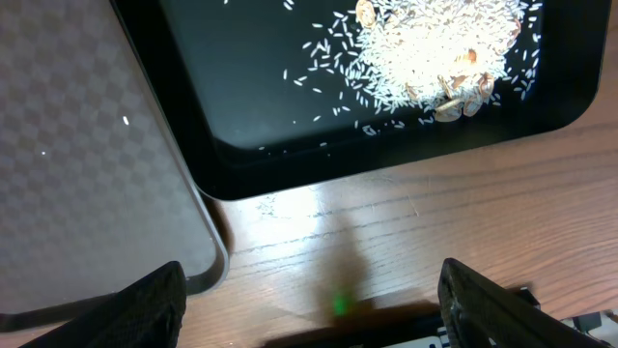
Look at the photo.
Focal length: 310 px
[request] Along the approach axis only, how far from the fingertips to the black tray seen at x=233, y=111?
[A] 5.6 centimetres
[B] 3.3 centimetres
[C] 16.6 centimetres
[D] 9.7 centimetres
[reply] C
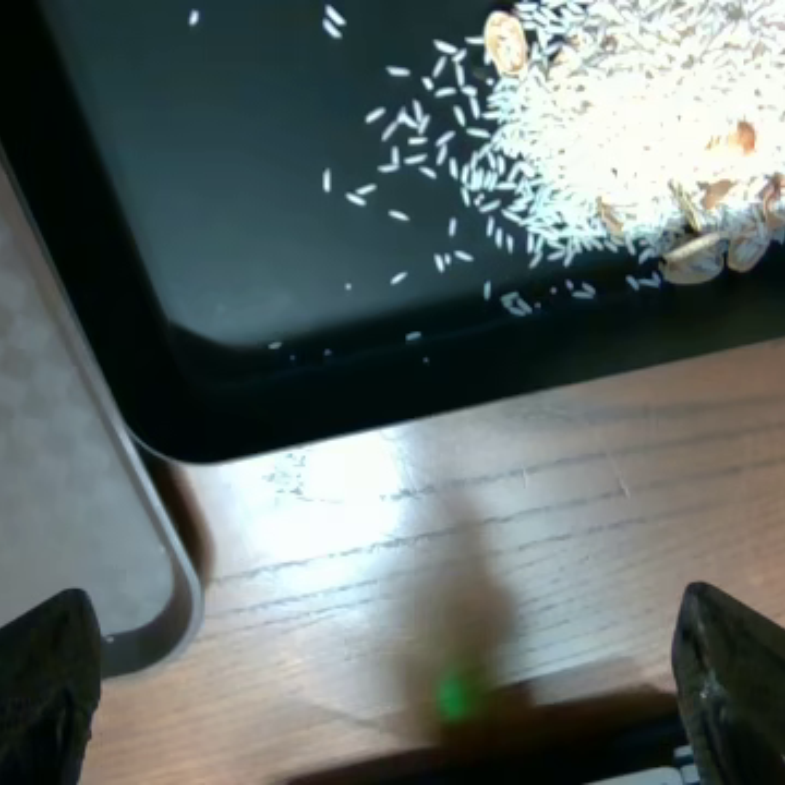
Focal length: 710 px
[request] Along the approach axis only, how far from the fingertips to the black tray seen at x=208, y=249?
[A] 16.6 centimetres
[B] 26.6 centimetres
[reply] A
